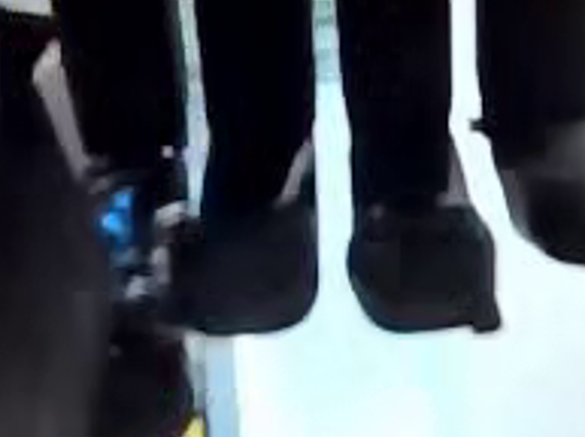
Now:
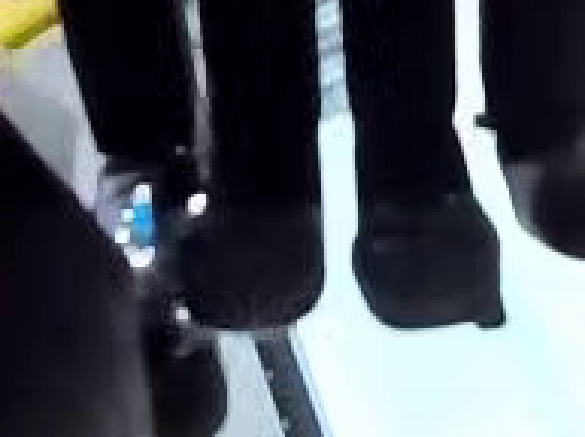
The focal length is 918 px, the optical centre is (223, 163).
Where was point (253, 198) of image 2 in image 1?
moved
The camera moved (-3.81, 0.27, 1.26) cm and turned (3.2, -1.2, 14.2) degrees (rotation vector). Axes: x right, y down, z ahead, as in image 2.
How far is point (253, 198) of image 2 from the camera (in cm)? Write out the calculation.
In image 1: it moved, so can't triangulate
Depth by eye ≈ 11.7 cm
